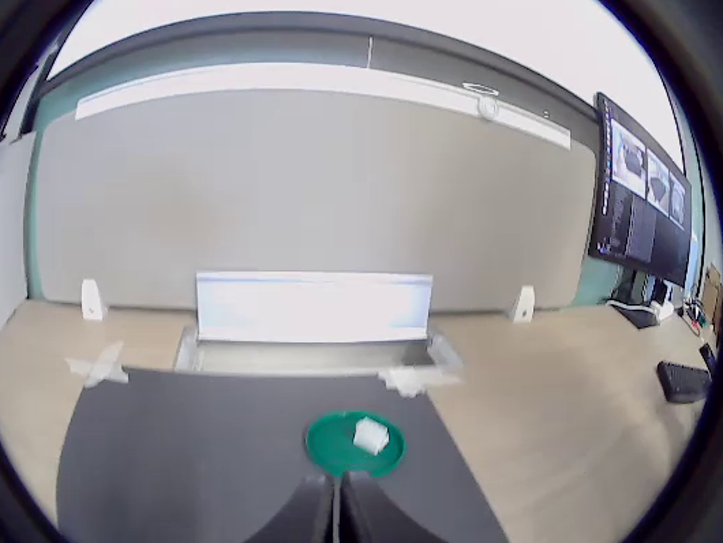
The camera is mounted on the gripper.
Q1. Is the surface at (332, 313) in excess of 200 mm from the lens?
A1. Yes.

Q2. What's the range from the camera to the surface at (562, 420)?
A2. Around 336 mm.

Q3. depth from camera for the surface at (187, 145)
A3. Around 396 mm.

